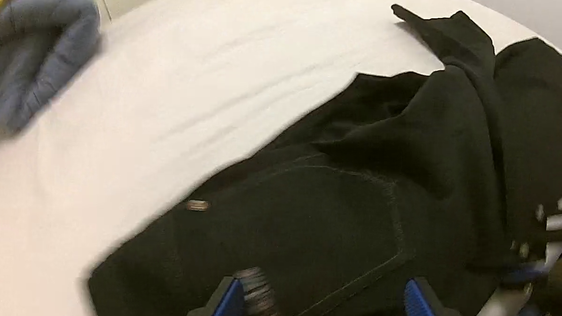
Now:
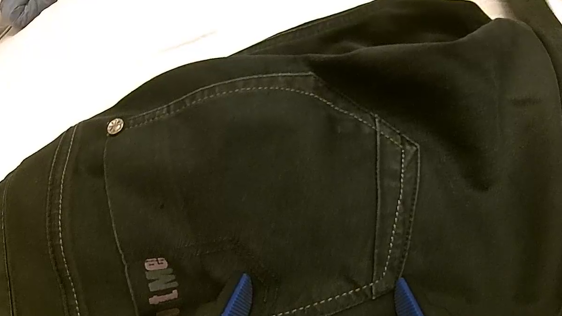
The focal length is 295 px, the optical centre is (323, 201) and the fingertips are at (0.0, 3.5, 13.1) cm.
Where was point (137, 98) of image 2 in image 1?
[208, 187]
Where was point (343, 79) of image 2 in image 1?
[342, 153]
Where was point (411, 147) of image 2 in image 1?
[391, 183]
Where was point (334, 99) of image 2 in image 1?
[339, 166]
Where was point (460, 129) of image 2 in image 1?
[420, 162]
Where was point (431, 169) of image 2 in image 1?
[407, 194]
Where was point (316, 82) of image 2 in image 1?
[326, 158]
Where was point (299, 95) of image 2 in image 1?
[318, 168]
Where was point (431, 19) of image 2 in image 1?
[384, 93]
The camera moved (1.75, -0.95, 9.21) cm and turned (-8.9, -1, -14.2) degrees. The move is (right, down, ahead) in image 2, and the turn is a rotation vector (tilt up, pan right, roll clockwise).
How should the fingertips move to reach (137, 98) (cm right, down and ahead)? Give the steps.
Match in image 1: (208, 187)
Lens distortion: too large to triangulate
Depth by eye ≈ 14.2 cm
Right of the camera ≈ -11.1 cm
Down from the camera ≈ -6.1 cm
Offset = (right, down, depth) − fingertips = (-11.1, -6.1, 14.2) − (0.0, 3.5, 13.1) = (-11.1, -9.6, 1.1) cm
Between the fingers? no
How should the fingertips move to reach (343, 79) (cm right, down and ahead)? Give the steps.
Match in image 1: (342, 153)
Lens distortion: too large to triangulate
Depth by eye ≈ 14.4 cm
Right of the camera ≈ 1.0 cm
Down from the camera ≈ -6.4 cm
Offset = (right, down, depth) − fingertips = (1.0, -6.4, 14.4) − (0.0, 3.5, 13.1) = (1.0, -9.9, 1.3) cm
Between the fingers? no
